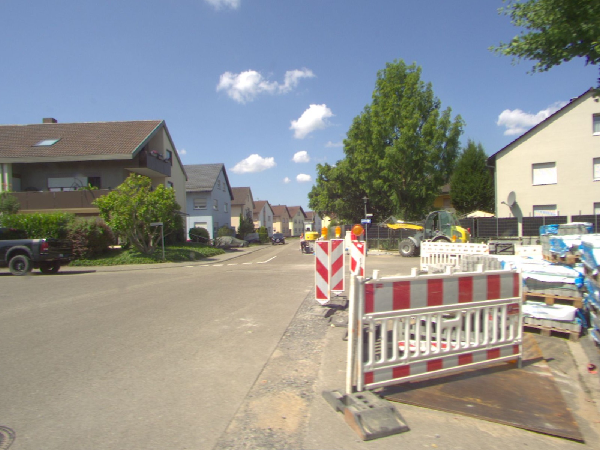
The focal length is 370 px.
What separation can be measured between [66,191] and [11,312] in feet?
69.0

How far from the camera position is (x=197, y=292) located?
28.9 feet

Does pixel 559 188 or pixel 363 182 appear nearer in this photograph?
pixel 559 188

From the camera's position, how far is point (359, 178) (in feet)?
97.2

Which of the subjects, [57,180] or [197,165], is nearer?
[57,180]

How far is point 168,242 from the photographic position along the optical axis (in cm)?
2729

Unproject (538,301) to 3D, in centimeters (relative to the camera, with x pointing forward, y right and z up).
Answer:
(554, 364, -113)

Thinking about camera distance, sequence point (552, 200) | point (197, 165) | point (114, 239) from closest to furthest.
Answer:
point (114, 239)
point (552, 200)
point (197, 165)

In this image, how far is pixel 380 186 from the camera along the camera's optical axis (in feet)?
91.9

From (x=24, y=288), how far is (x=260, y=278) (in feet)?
21.7

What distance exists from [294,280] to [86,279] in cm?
715

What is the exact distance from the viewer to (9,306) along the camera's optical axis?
7.82 m

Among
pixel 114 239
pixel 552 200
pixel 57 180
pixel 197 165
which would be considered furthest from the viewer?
pixel 197 165

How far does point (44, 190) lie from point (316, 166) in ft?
70.2

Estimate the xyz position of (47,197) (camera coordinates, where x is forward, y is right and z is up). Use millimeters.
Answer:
(25202, -17085, 1802)

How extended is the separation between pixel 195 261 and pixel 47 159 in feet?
44.1

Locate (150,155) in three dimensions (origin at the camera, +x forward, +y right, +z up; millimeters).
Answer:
(27304, -10991, 4924)

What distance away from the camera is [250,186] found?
71.4m

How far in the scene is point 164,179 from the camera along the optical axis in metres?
31.4

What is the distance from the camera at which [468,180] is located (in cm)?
3659

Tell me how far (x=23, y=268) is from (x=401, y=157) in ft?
77.7

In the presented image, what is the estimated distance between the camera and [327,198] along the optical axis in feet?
110
